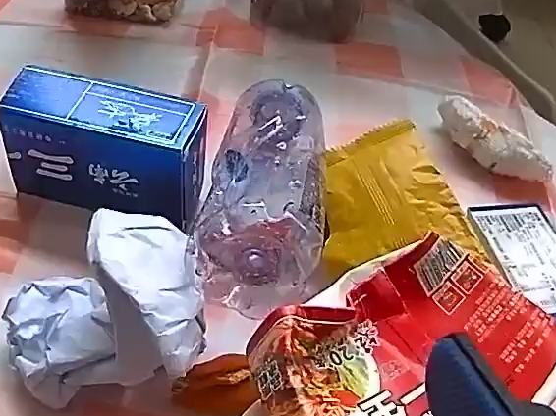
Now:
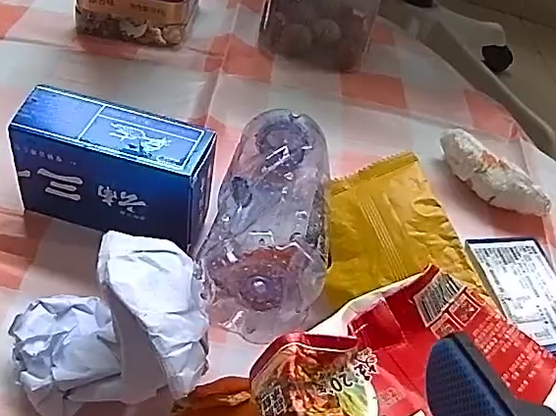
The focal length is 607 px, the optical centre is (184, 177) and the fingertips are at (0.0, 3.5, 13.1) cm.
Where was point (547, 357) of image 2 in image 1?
[554, 325]
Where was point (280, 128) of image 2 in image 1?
[273, 99]
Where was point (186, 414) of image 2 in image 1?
[184, 394]
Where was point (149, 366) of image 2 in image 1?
[144, 346]
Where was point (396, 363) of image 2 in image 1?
[398, 334]
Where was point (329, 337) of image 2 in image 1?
[327, 308]
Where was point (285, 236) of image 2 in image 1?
[279, 207]
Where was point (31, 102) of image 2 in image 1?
[19, 82]
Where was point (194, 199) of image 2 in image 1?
[187, 174]
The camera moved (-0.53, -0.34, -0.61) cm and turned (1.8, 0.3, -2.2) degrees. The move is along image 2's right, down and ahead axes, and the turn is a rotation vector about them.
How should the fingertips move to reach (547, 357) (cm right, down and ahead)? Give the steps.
In image 1: (554, 325)
Lens distortion: too large to triangulate
Depth ≈ 21.2 cm
Right of the camera ≈ 15.2 cm
Down from the camera ≈ 7.5 cm
From the fingertips = (right, down, depth) - fingertips = (15.2, 7.5, 21.2) - (0.0, 3.5, 13.1) = (15.2, 4.0, 8.1) cm
Between the fingers? no
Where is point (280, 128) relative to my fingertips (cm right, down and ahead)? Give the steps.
In image 1: (273, 99)
Lens distortion: small
With the camera's turn undone = (273, 99) rotated by (-1.8, -0.3, 2.2) degrees = (272, 122)
Parallax in x = 272 - 280 = -8 px, too small to triangulate
Depth ≈ 35.1 cm
Right of the camera = (x - centre x) · depth / focal length = (280 - 184) · 35.1 / 607 = 5.6 cm
Down from the camera = (y - centre y) · depth / focal length = (128 - 177) · 35.1 / 607 = -2.8 cm
From the fingertips = (right, down, depth) - fingertips = (5.6, -2.8, 35.1) - (0.0, 3.5, 13.1) = (5.6, -6.3, 22.0) cm
Between the fingers? no
